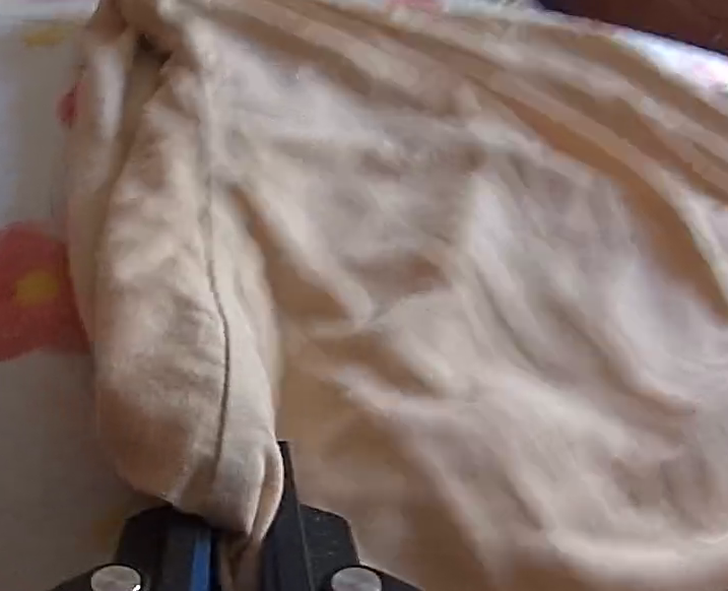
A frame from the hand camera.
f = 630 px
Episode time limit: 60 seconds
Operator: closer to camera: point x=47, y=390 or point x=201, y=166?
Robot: point x=47, y=390
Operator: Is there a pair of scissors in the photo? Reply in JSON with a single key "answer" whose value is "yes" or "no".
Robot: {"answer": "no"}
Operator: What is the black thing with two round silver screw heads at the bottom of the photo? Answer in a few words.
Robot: A robot gripper
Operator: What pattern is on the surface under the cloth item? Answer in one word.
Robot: Floral
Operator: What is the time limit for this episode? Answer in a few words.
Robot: 60 seconds
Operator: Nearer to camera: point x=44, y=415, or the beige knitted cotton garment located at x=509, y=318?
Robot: point x=44, y=415
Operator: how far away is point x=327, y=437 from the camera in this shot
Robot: 134 millimeters
